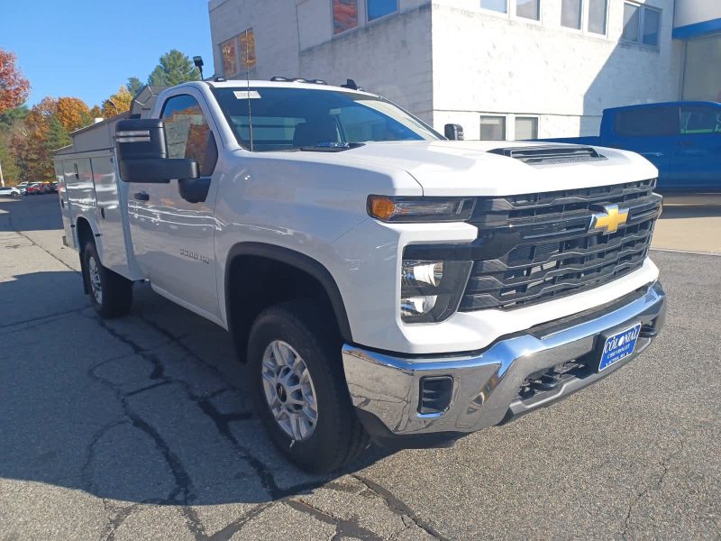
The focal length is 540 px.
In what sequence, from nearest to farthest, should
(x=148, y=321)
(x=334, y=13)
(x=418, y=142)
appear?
(x=418, y=142) < (x=148, y=321) < (x=334, y=13)

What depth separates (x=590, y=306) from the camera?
2.46 meters

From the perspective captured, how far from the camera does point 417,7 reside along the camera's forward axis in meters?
13.2

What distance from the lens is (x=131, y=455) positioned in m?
2.96

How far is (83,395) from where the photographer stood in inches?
149

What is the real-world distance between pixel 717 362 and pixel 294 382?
310 cm

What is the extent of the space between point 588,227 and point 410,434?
118 centimetres

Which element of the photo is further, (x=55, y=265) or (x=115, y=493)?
(x=55, y=265)

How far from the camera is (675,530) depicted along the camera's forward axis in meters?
2.23

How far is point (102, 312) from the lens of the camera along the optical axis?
18.3 ft

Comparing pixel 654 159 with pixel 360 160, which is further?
pixel 654 159

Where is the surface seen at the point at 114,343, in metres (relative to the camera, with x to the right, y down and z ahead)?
(-2.22, 0.65, 4.89)

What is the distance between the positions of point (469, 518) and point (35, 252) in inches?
456

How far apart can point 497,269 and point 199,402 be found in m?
2.36

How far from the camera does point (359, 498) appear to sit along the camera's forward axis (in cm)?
254

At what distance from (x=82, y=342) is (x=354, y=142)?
3223mm

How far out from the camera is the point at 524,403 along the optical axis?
2217 mm

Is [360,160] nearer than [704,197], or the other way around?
[360,160]

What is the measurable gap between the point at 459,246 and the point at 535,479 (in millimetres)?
1331

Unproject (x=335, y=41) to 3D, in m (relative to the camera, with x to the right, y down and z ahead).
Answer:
(-0.74, -6.82, 16.17)

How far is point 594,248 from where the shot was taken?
8.07 feet

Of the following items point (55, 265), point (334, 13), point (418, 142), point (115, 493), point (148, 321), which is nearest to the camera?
point (115, 493)

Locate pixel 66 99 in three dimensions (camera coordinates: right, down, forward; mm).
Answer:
(-37665, -21861, 69312)
